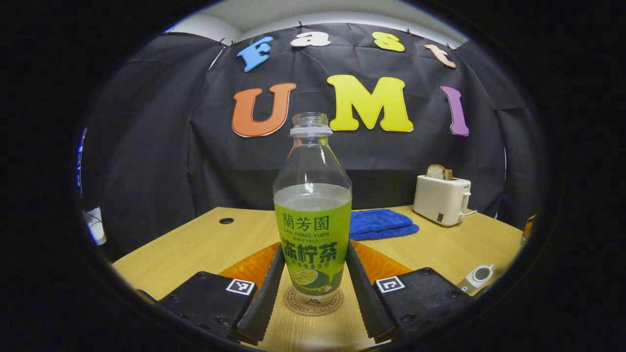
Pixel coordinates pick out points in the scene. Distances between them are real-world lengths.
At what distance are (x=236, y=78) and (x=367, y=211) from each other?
0.980 m

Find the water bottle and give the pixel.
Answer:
[313,215]

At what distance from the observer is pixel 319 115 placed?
0.357ft

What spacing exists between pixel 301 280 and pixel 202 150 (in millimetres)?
795

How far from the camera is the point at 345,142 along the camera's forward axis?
59.1cm

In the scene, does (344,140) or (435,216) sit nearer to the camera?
(435,216)

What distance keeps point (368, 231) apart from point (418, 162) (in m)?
0.455

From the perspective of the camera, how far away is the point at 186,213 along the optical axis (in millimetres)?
612

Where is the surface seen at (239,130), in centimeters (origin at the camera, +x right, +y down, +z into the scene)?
(-33.5, -25.4, 62.5)

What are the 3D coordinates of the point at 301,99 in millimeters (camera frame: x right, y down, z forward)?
(-50, -402, 604)

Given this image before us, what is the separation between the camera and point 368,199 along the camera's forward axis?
0.611 m

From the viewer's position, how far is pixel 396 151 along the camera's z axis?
583 millimetres

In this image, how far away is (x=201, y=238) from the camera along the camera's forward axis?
333 mm

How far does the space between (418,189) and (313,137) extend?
572 millimetres

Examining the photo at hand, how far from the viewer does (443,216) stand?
1.176 ft

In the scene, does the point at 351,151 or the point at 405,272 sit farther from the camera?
the point at 351,151

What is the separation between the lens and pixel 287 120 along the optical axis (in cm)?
61.2

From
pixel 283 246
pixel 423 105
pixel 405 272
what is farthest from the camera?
pixel 423 105

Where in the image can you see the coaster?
(313, 301)
